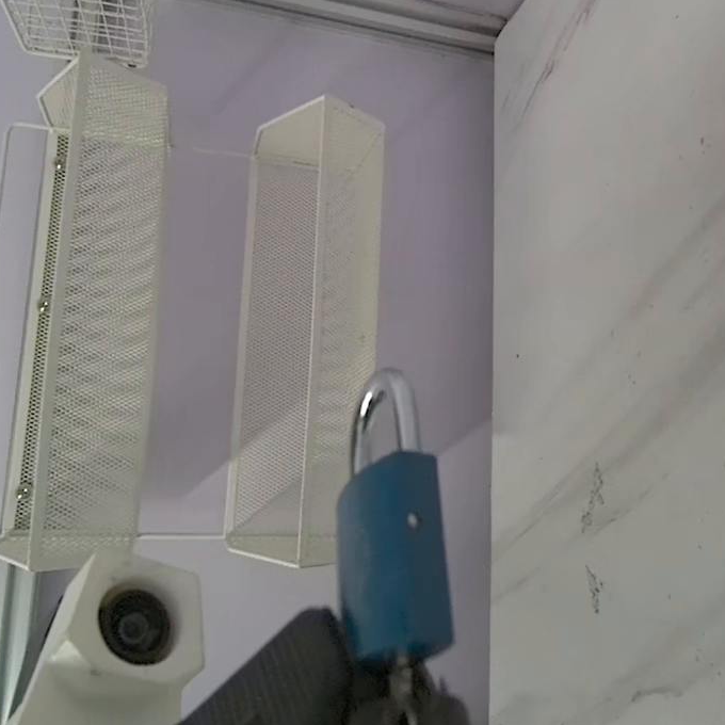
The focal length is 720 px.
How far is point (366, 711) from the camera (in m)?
0.089
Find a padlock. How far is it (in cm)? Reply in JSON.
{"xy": [389, 508], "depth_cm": 10.0}
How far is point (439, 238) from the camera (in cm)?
71.9
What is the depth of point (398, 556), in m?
0.098
